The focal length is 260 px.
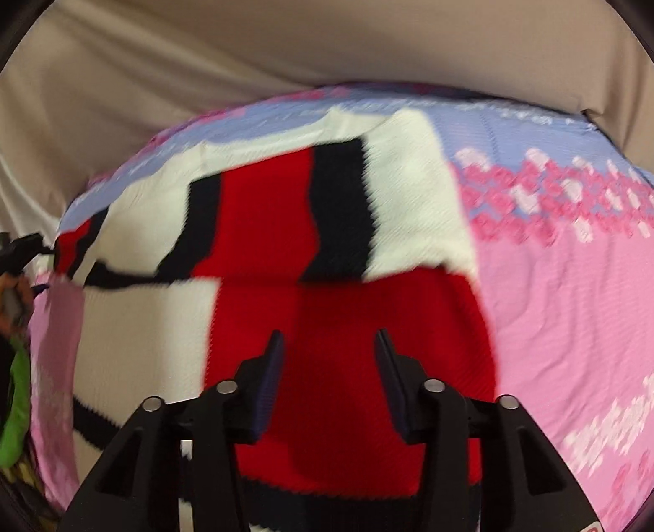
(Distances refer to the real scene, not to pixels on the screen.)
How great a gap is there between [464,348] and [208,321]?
17.5 cm

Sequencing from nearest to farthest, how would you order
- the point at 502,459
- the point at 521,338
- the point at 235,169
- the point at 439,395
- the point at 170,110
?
the point at 502,459 < the point at 439,395 < the point at 521,338 < the point at 235,169 < the point at 170,110

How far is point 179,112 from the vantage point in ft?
1.249

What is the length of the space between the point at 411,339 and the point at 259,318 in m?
0.099

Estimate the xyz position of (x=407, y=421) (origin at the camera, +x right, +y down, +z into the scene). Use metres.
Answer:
(0.024, 0.047, 0.066)

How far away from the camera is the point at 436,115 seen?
26.2cm

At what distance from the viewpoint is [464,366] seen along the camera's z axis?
0.128 m

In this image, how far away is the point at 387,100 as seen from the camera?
30.2 centimetres

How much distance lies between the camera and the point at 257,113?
345mm

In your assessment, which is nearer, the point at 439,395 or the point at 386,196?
the point at 439,395

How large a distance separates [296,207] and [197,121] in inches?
14.43

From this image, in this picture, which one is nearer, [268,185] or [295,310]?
[295,310]

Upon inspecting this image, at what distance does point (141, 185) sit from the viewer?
0.920ft

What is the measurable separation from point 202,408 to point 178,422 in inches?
0.51

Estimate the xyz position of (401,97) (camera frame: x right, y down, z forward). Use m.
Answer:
(0.105, -0.240, 0.303)

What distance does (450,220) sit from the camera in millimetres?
168

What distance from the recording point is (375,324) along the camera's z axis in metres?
0.153
